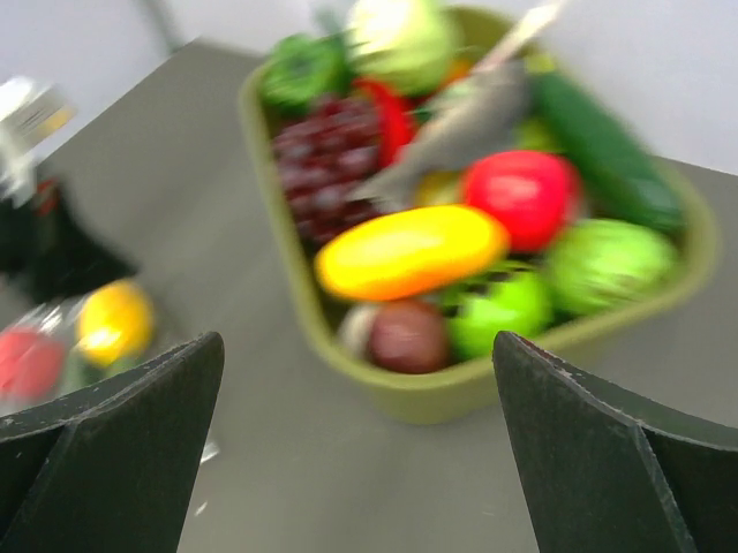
Query: Splitting the image down the middle, would the left piece hold more or less of the yellow lemon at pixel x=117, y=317 than the right piece? Format: JSON
Result: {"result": "more"}
Query: Would a gripper entering from the right border of the photo reach the yellow lemon sooner than one entering from the left border? Format: JSON
Result: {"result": "no"}
Query: With y measured upward from the image's bottom edge, which of the red fruit at pixel x=526, y=189 or the yellow lemon comes first when sorting by y descending? Format: JSON
Result: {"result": "the red fruit"}
Query: With two side-by-side cameras at this spot, which would have the bigger pixel offset between views: the yellow lemon or the red fruit at pixel x=526, y=189? Format: JSON
Result: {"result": "the red fruit"}
Query: Suppose a lens blur is added that grows stronger with distance from the camera. Which of the yellow lemon or the red fruit at pixel x=526, y=189 would be more blurred? Format: JSON
Result: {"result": "the yellow lemon"}
Query: If you crop this photo from the bottom edge upward, is the yellow lemon the last of the two to be cut away, compared with the red fruit at pixel x=526, y=189? Format: JSON
Result: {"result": "no"}
